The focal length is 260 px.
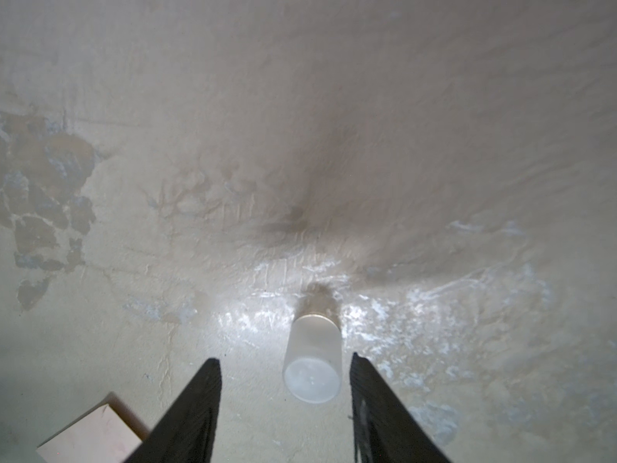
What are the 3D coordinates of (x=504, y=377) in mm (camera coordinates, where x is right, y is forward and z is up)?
(89, 128, -62)

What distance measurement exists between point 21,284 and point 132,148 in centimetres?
11.7

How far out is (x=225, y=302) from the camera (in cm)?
13.0

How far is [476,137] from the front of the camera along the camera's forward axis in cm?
9.9

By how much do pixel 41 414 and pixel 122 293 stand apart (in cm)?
14.0

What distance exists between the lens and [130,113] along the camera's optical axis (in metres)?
0.106

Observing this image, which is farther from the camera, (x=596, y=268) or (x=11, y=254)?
(x=11, y=254)

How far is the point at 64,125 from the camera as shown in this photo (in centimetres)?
11.0

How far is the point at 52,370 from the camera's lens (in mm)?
161

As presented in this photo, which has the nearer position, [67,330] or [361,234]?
[361,234]

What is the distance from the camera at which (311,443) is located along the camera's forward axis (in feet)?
0.506

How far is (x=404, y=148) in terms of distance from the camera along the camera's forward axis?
10.2 cm

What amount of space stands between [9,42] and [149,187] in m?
0.081

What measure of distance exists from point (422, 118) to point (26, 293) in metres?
0.228

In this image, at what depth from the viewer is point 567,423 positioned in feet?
0.433

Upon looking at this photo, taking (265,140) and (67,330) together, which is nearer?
(265,140)

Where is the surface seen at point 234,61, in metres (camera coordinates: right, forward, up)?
(-0.029, 0.097, 0.061)
